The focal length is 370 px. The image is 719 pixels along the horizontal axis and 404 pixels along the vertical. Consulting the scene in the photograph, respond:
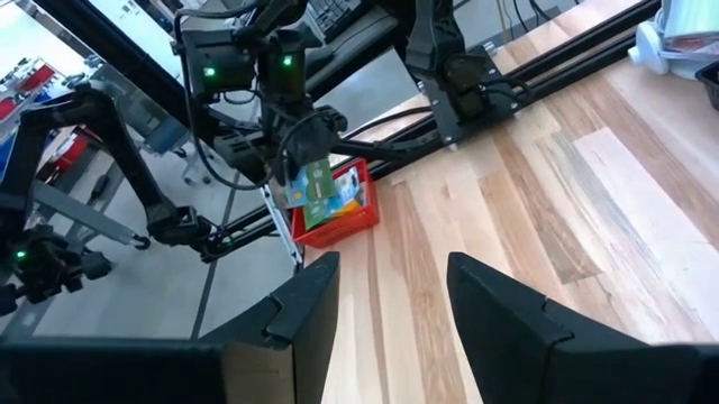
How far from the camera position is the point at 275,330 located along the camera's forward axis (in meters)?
0.062

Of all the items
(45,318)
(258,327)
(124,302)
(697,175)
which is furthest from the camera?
(45,318)

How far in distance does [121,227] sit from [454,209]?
11.020ft

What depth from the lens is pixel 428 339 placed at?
17.21 inches

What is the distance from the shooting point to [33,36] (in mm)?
4188

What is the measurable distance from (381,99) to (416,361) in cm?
217.9

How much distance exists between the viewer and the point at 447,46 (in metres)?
0.491

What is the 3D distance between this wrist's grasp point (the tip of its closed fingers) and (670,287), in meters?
0.365

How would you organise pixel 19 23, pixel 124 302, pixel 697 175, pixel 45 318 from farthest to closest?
pixel 19 23 > pixel 45 318 > pixel 124 302 > pixel 697 175

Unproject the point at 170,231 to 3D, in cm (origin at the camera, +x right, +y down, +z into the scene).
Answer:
(-36.8, 5.4, 70.8)

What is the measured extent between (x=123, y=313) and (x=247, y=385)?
3351 millimetres

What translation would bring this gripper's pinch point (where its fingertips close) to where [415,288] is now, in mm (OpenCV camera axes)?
(63, 95, 379)

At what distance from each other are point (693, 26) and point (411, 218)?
38.6 cm

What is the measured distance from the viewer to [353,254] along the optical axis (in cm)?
58.7

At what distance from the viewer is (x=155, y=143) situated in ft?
9.851

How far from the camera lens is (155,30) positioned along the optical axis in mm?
3675

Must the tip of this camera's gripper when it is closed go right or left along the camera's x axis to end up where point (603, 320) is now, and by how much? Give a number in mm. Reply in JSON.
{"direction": "right", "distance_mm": 226}

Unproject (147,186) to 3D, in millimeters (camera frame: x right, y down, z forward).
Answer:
(-378, -30, 649)

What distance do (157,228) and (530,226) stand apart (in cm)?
64.6

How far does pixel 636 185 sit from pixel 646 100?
0.436 ft

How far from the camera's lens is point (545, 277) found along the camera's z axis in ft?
1.324

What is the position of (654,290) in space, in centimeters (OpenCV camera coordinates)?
(27.9, 8.2, 34.3)

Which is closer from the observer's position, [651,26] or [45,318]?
[651,26]

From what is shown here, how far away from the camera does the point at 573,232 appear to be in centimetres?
41.5

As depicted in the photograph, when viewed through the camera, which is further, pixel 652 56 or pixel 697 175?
pixel 652 56

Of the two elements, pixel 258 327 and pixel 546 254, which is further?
pixel 546 254

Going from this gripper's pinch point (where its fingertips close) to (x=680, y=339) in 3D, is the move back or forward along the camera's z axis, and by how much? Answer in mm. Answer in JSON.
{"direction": "forward", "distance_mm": 205}
